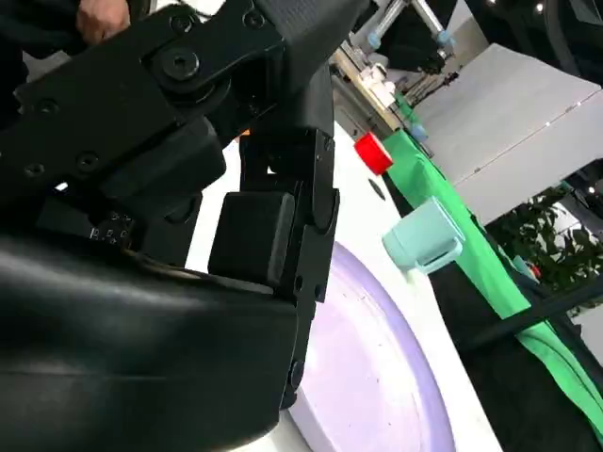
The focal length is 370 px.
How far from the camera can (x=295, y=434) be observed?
0.202 metres

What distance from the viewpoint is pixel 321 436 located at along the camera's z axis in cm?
19.3

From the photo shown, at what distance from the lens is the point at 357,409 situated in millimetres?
254

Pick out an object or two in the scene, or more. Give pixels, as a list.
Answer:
- mug (424, 236)
- plate (367, 378)
